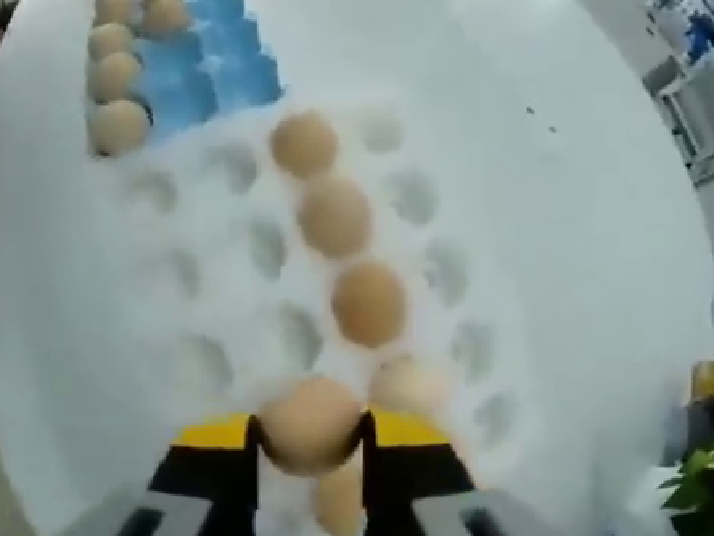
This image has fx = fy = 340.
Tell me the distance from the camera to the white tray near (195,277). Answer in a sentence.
Measured from the camera, the white tray near (195,277) is 16.7 centimeters away.

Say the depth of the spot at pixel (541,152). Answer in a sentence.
The distance between the lens and the spot at pixel (541,152) is 29.3 centimeters.

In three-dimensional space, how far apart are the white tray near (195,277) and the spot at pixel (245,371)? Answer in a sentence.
The estimated distance from the spot at pixel (245,371) to the white tray near (195,277) is 5.7 centimeters.

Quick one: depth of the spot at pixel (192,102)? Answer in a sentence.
From the lens, the spot at pixel (192,102) is about 19.0 centimeters away.

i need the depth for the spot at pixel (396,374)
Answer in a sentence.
The depth of the spot at pixel (396,374) is 17.2 centimeters.

